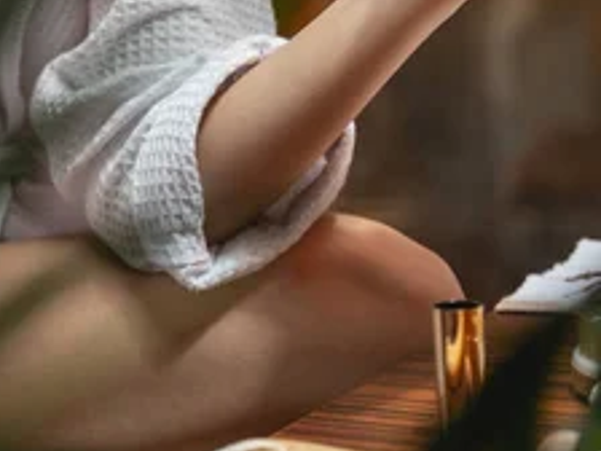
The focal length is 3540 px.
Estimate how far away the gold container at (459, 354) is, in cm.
129.2
